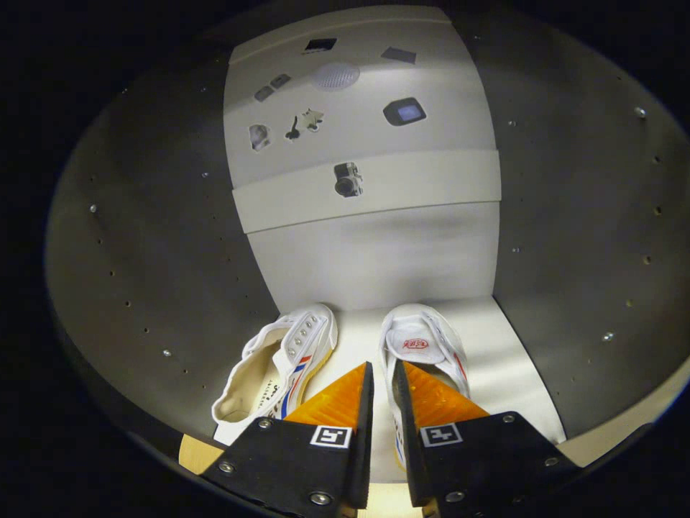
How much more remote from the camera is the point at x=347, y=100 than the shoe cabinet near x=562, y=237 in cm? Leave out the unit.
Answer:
10.1
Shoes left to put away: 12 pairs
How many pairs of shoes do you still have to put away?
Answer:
12 pairs
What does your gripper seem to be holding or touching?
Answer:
The side of a white shoe
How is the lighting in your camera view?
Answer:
Dim at the sides, brighter in the middle
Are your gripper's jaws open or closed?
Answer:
They are nearly closed, with a narrow gap between the tips.
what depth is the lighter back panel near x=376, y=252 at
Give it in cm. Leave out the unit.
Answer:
29.4
